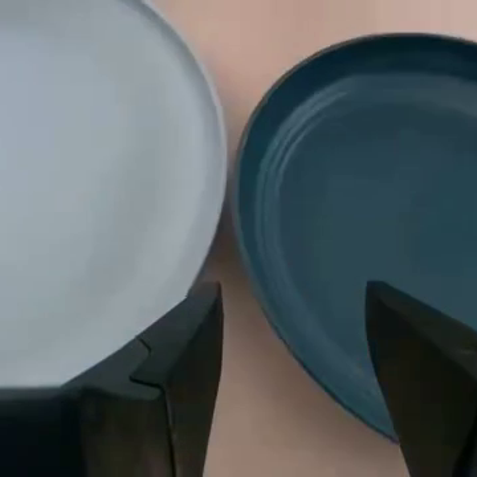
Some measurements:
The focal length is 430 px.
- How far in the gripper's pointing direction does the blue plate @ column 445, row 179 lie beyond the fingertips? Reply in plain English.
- About 0.113 metres, forward only.
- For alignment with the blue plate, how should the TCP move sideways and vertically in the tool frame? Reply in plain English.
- 0.085 metres right and 0.009 metres up to line up with the blue plate.
